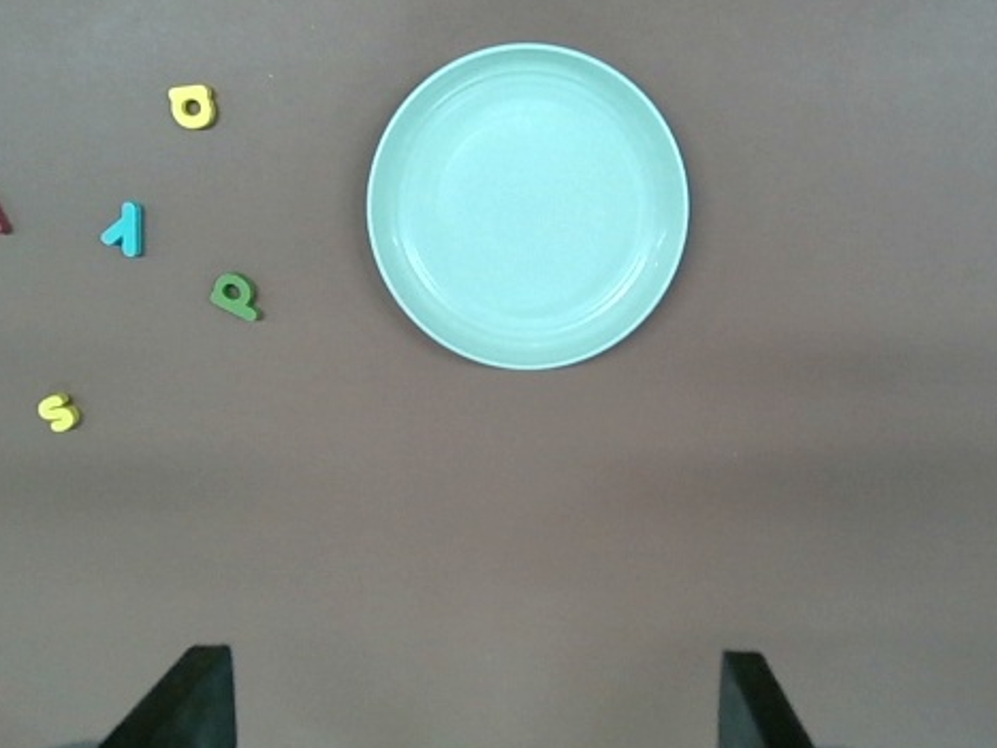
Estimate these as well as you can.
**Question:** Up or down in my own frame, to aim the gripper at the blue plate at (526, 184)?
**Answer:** Up

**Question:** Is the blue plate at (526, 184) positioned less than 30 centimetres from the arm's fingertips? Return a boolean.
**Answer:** False

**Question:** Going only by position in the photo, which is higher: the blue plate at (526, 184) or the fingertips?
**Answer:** The blue plate at (526, 184)

